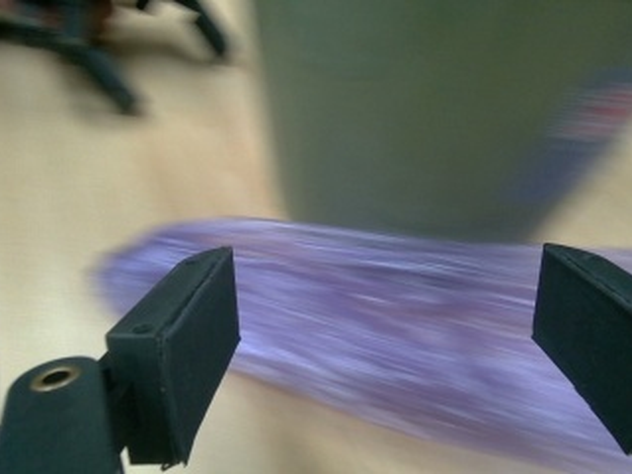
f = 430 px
What's the range from the camera to the blurred purple bag at pixel 395,305 (cm)? About 19.8 cm
Distance of point 563,83 relative to the blurred purple bag at pixel 395,305 (cm)? About 11.3 cm
I want to know how far the bin at pixel 425,109 is from the camera. (in cm) About 14.3 cm
At what distance from the camera does point 471,149 appear (cm)? About 15.1 cm
what is distance of point 245,439 to the camera
(in cm) About 16.2 cm
Point 577,198 nearer to the lens than point 563,83? No
